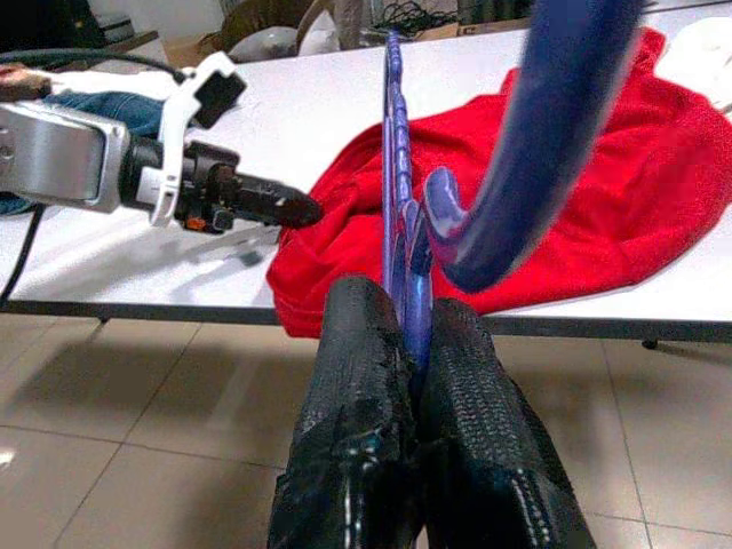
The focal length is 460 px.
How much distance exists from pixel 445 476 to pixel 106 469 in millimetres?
1158

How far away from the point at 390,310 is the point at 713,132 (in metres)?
0.320

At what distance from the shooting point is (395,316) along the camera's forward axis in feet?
0.263

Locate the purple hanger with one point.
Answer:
(539, 136)

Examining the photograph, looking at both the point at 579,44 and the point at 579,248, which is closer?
the point at 579,44

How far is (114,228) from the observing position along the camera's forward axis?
1.360 feet

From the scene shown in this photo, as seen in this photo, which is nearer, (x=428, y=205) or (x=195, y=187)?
(x=428, y=205)

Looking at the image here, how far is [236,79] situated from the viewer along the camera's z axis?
0.329 meters

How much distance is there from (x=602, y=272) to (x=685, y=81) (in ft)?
0.877

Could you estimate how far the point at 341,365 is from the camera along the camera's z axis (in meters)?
0.065

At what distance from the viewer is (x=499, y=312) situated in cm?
26.7

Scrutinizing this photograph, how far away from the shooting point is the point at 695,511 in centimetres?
74.3

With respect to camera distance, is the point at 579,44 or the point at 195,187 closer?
the point at 579,44

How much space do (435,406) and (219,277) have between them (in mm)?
290

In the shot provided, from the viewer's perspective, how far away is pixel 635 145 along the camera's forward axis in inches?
13.04

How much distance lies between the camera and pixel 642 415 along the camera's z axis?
0.866 m

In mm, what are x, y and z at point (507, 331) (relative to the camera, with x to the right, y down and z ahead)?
(82, 35, 271)

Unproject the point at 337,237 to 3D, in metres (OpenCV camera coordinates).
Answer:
(-0.021, -0.025, 0.320)
